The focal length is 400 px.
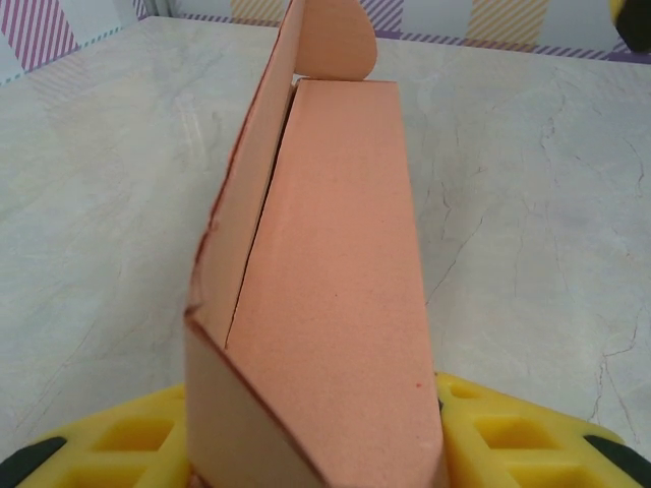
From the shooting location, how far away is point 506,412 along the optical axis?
0.230ft

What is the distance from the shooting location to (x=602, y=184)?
277 millimetres

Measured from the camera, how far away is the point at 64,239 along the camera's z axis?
245 millimetres

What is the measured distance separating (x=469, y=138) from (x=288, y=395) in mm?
306

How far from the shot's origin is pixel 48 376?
0.18m

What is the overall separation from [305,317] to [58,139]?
350mm

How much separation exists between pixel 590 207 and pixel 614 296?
2.98 inches

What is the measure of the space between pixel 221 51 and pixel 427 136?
11.48 inches

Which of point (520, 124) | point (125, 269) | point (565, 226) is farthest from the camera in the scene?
point (520, 124)

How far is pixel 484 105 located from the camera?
14.38 inches

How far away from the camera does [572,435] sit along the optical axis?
62mm

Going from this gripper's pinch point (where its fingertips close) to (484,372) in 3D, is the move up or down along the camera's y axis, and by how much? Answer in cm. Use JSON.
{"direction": "down", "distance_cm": 2.2}

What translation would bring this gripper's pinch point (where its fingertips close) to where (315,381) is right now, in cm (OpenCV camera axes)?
(-0.1, -1.1, -2.3)

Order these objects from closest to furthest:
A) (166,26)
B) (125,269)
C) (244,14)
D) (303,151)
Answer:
(303,151)
(125,269)
(166,26)
(244,14)

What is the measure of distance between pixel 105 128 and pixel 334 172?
1.018 ft

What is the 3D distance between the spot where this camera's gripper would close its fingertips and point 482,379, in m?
0.11

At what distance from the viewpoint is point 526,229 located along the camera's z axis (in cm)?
24.5

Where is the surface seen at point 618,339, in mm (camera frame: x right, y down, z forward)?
(144, 45, 190)

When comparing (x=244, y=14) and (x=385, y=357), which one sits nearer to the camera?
(x=385, y=357)

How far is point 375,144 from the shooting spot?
125 mm

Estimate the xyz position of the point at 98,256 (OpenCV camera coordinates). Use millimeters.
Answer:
(-131, 7, 235)

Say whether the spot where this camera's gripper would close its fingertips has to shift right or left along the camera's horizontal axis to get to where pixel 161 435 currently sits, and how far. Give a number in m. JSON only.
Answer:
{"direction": "left", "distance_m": 0.029}

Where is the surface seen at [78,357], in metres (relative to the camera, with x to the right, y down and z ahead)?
(-0.114, 0.053, 0.187)

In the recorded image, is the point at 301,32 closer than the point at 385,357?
No

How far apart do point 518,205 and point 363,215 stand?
201 mm

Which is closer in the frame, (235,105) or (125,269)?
(125,269)

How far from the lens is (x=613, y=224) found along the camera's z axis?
0.811ft
